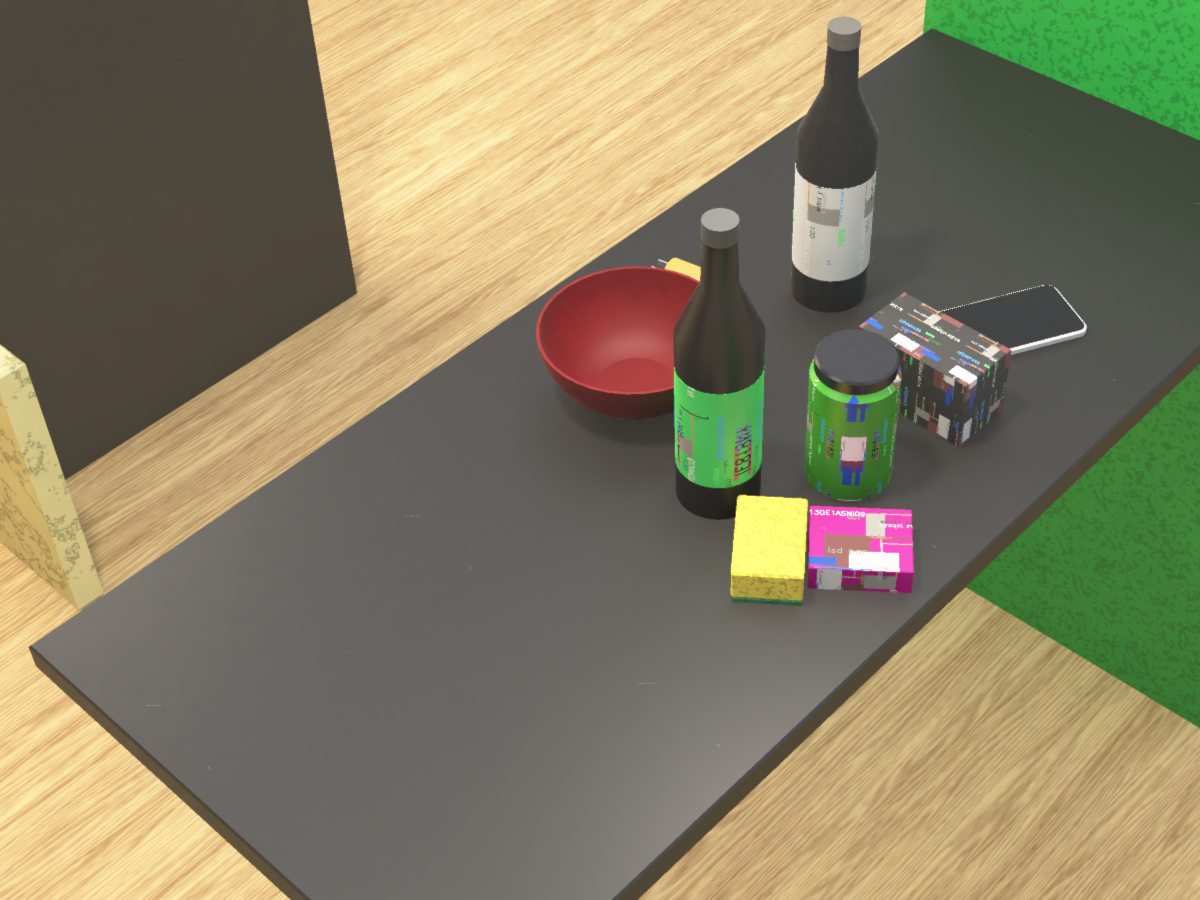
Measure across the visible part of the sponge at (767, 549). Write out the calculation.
Physical span ≈ 5.9 cm
Opposite edges: (733, 548), (804, 552)
Span in pixels = √((804 − 733)² + (552 − 548)²) = 71 px
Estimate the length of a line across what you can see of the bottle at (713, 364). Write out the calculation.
Physical span ≈ 7.4 cm
Opposite edges: (674, 364), (764, 364)
Span in pixels = 764 − 674 = 90 px
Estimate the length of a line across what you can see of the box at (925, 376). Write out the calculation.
Physical span ≈ 10.0 cm
Opposite edges: (904, 416), (956, 320)
Span in pixels = √((956 − 904)² + (416 − 320)²) = 109 px
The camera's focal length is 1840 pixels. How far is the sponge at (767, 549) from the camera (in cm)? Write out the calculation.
Depth = focal length × physical span / span in pixels = 1840 × 5.9 / 71 = 152.9 cm
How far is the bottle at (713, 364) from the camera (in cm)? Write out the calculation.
Depth = focal length × physical span / span in pixels = 1840 × 7.4 / 90 = 151.3 cm
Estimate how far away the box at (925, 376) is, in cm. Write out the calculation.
Depth = focal length × physical span / span in pixels = 1840 × 10.0 / 109 = 168.8 cm
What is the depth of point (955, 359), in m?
1.652
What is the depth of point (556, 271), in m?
3.299
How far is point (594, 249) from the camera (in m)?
3.340
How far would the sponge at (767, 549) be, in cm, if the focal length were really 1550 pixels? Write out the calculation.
Depth = focal length × physical span / span in pixels = 1550 × 5.9 / 71 = 128.8 cm
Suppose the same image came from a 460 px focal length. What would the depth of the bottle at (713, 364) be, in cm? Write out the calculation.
Depth = focal length × physical span / span in pixels = 460 × 7.4 / 90 = 37.8 cm
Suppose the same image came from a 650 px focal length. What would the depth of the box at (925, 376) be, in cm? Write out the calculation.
Depth = focal length × physical span / span in pixels = 650 × 10.0 / 109 = 59.6 cm
